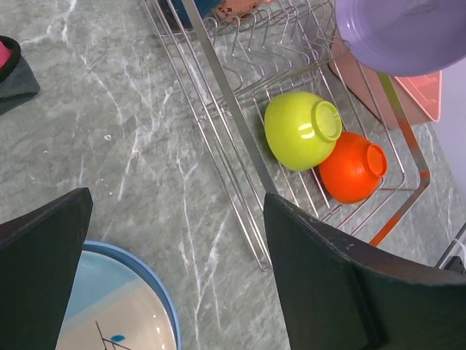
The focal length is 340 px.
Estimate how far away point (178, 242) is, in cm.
37.4
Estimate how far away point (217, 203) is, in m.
0.41
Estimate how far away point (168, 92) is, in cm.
41.2
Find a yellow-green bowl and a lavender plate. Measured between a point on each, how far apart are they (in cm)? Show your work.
Yellow-green bowl: pixel (303, 123), depth ≈ 41.7 cm
Lavender plate: pixel (400, 5), depth ≈ 44.3 cm
Gap across the image ≈ 21.2 cm
Depth gap = 44.3 - 41.7 = 2.6 cm
Distance = √(gap across the image² + depth gap²) = √(21.2² + 2.6²) = 21.4 cm
